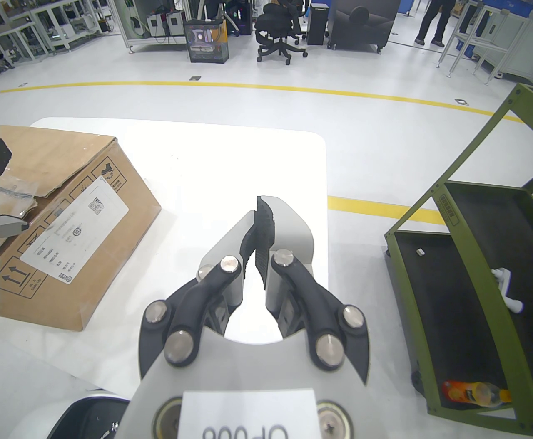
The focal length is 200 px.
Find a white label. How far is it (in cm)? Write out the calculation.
Pixel: (72, 238)
Opposite edges: (42, 272), (116, 194)
Apparent size = √((116 − 42)² + (272 − 194)²) = 108 px
Physical size ≈ 13.1 cm
Depth = focal length × physical size / apparent size = 200 × 13.1 / 108 = 24.3 cm
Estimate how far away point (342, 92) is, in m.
2.007
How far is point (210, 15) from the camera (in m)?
2.506
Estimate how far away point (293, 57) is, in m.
2.573
